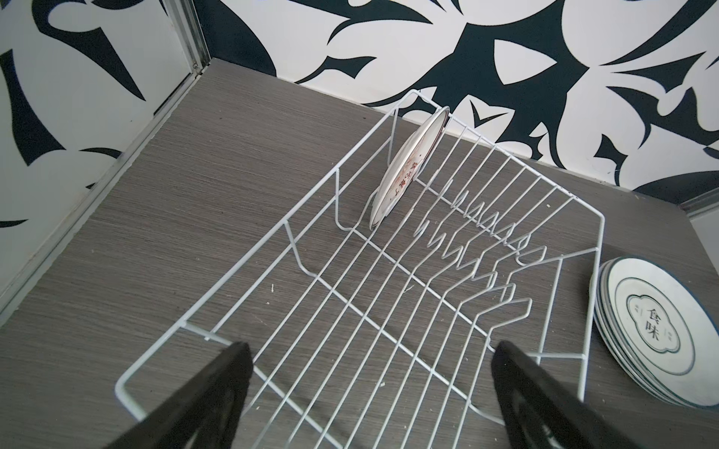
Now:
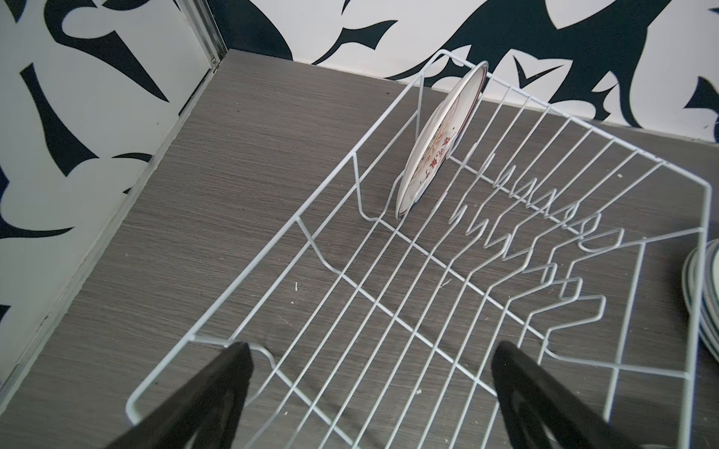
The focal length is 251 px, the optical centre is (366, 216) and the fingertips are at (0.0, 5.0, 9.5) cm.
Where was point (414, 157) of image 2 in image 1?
[388, 177]
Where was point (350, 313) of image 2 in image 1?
[323, 314]
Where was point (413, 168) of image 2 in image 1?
[387, 187]
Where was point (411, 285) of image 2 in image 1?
[379, 289]
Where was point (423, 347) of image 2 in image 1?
[387, 345]
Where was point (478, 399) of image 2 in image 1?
[433, 389]
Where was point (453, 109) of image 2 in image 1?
[422, 139]
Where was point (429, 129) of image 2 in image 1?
[402, 155]
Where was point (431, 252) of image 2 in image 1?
[397, 260]
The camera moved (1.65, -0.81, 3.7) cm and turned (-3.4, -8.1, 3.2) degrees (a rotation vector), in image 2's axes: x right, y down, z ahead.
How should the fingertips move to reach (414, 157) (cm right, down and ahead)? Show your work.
Same point in image 1: (388, 177)
Lens distortion: small
Without the rotation = (388, 177) rotated by (3.4, 8.1, -3.2) degrees = (422, 158)
Parallax in x = 422 − 414 = 8 px, too small to triangulate
Depth by eye ≈ 22.2 cm
Right of the camera ≈ 4.2 cm
Down from the camera ≈ -4.9 cm
Offset = (right, down, depth) − fingertips = (4.2, -4.9, 22.2) − (0.0, 5.0, 9.5) = (4.2, -9.9, 12.7) cm
Would closing now pinch that exact spot? no
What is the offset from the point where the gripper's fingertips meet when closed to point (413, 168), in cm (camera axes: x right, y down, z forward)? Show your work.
Same point in image 1: (387, 187)
Lens distortion: small
Without the rotation = (387, 187) rotated by (3.4, 8.1, -3.2) degrees = (422, 169)
Parallax in x = 422 − 413 = 9 px, too small to triangulate
Depth by eye ≈ 21.9 cm
Right of the camera ≈ 4.1 cm
Down from the camera ≈ -3.9 cm
Offset = (right, down, depth) − fingertips = (4.1, -3.9, 21.9) − (0.0, 5.0, 9.5) = (4.1, -8.9, 12.4) cm
Would closing now pinch that exact spot? no
